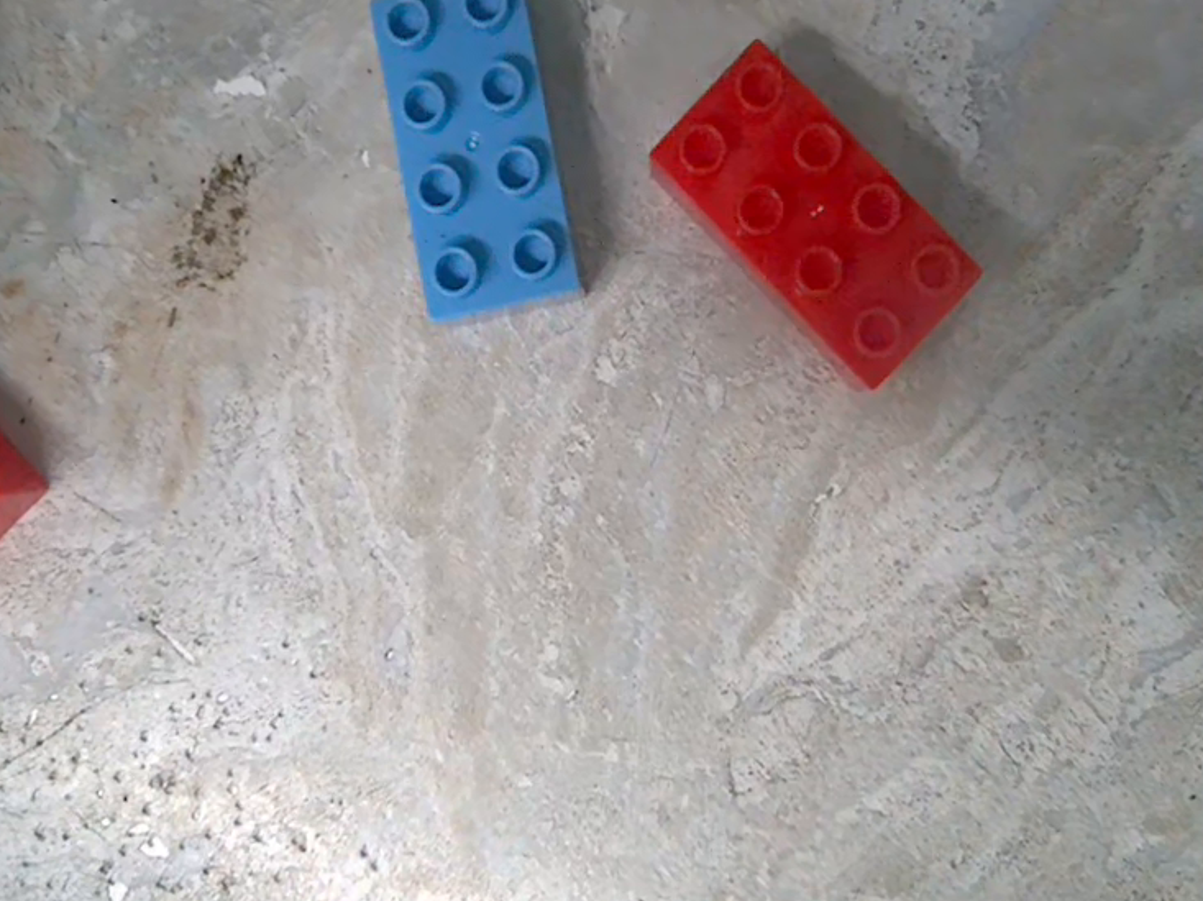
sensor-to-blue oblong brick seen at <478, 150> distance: 223 millimeters.
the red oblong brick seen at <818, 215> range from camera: 218 millimeters.
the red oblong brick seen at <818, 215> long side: 63 millimeters.
